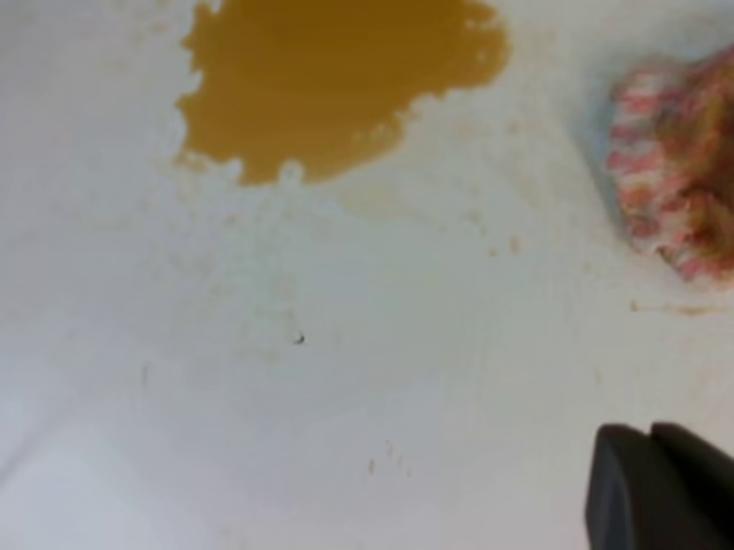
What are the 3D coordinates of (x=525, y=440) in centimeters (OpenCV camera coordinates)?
(6.9, 5.9, 28.3)

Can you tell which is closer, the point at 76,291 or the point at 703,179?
the point at 703,179

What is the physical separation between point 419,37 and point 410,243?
0.294ft

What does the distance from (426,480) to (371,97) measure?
167 mm

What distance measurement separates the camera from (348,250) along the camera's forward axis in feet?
1.006

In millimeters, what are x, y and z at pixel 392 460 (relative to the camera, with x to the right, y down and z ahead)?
(16, 70, 296)

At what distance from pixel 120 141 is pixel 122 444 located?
144 millimetres

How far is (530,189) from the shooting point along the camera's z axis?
0.948 feet

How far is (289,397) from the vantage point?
12.18 inches

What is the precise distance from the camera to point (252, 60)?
1.058 feet

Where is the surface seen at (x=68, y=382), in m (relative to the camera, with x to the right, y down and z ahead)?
(-0.137, 0.042, 0.336)

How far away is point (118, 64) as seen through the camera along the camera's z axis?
342 mm

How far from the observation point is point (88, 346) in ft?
1.099

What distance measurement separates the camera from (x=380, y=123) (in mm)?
306

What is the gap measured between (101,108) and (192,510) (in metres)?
0.197

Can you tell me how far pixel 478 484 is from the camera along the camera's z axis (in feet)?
0.940

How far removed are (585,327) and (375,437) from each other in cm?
9.8

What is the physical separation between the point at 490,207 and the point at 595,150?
4.7 centimetres

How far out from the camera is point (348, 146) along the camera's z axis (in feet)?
1.014
